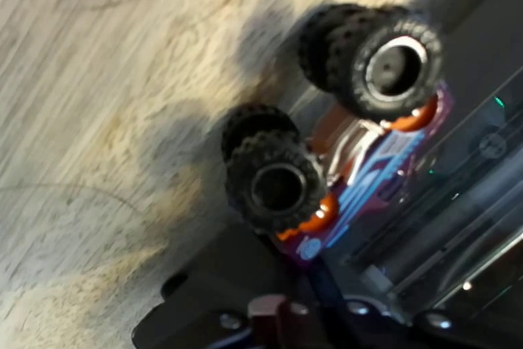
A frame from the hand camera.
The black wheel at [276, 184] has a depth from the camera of 13.5cm.
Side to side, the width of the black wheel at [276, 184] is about 2.8cm.
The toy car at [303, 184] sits 13.4cm from the camera.
